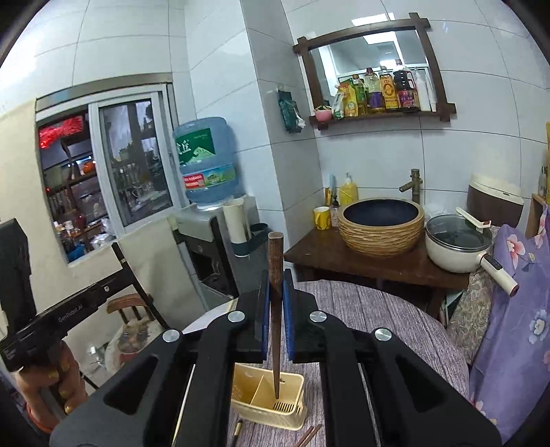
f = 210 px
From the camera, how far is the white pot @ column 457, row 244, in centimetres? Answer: I'd estimate 47.7 centimetres.
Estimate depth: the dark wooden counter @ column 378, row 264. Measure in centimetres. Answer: 70.6 centimetres.
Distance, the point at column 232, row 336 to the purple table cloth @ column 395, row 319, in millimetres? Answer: It's about 558 millimetres.
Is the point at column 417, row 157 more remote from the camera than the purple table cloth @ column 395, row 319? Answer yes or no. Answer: yes
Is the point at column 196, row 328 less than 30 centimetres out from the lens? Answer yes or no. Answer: no
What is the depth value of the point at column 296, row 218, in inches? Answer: About 40.0 inches.
